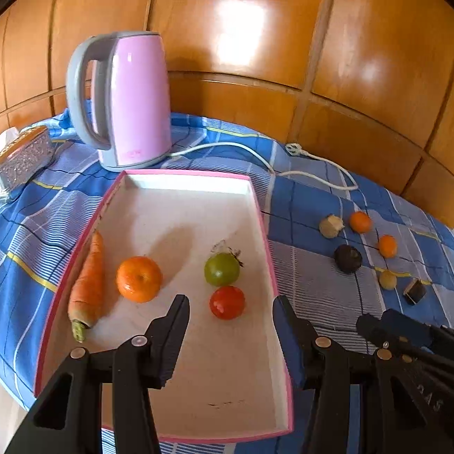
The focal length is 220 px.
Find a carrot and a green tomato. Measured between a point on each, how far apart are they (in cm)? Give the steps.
Carrot: pixel (87, 292), depth ~ 14.9 cm
Green tomato: pixel (223, 267), depth ~ 18.4 cm
Gap in the image plane ~ 11.6 cm
Depth gap = 18.4 - 14.9 = 3.5 cm
Distance = sqrt(gap in the image plane**2 + depth gap**2) = sqrt(11.6**2 + 3.5**2) = 12.1 cm
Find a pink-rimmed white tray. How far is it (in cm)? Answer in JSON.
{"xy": [228, 391], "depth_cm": 13.7}
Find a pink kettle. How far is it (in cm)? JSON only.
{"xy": [130, 133], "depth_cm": 27.7}
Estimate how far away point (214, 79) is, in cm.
38.3
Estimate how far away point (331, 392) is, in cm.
4.9
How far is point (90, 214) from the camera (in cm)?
24.5
